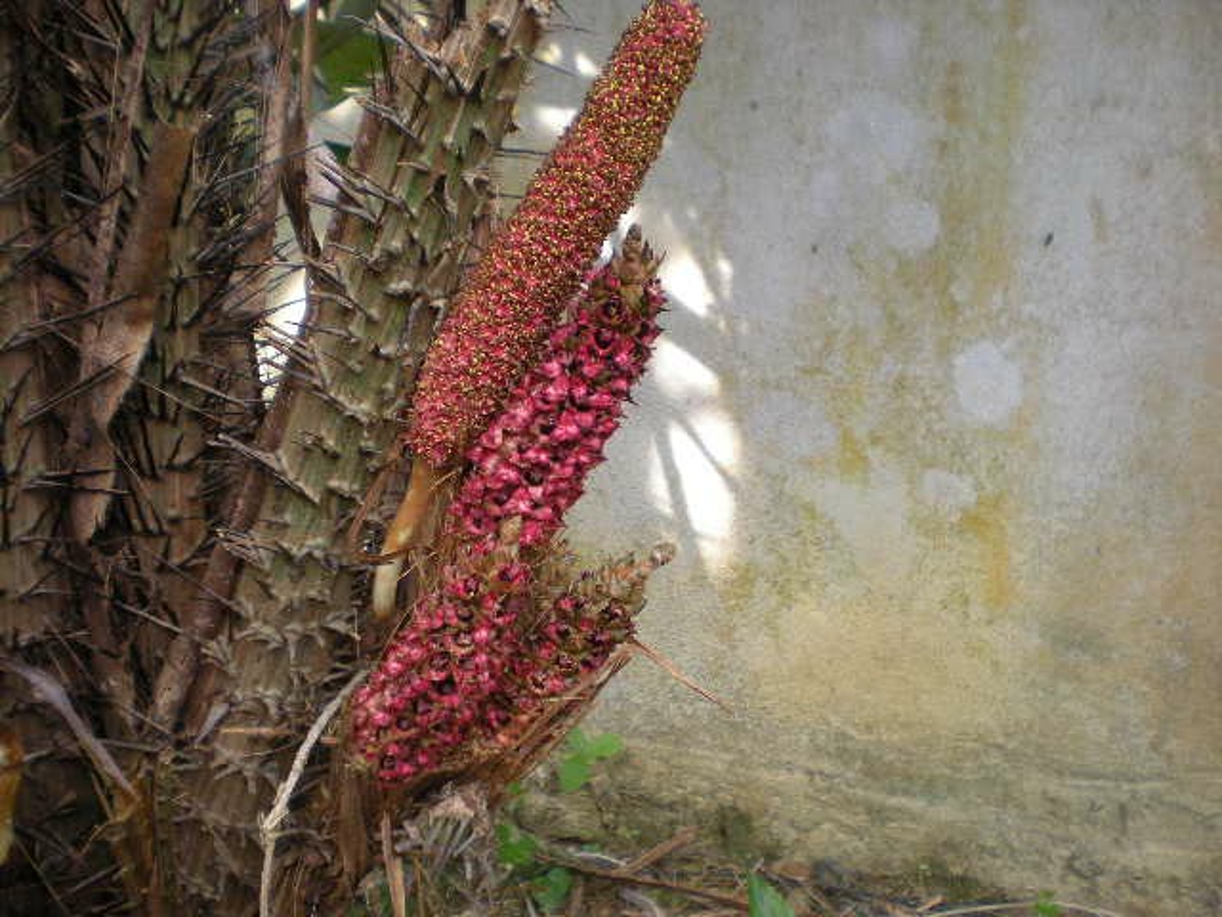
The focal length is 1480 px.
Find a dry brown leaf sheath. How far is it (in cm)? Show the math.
Location: (125, 325)
Edge pixels: (75, 535), (174, 127)
Size in the image = sqrt((174 - 75)^2 + (535 - 127)^2) = 420 px
True size: about 27.3 cm
Distance from the camera = focal length * true size / size in the image = 1480 * 27.3 / 420 = 96.2 cm
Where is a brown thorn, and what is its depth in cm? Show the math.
Location: (674, 673)
Edge pixels: (629, 640), (732, 711)
Size in the image = sqrt((732 - 629)^2 + (711 - 640)^2) = 125 px
True size: about 9.4 cm
Distance from the camera = focal length * true size / size in the image = 1480 * 9.4 / 125 = 111.3 cm
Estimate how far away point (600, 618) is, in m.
1.013
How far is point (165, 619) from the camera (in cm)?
104.5
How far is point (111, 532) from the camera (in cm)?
103.8
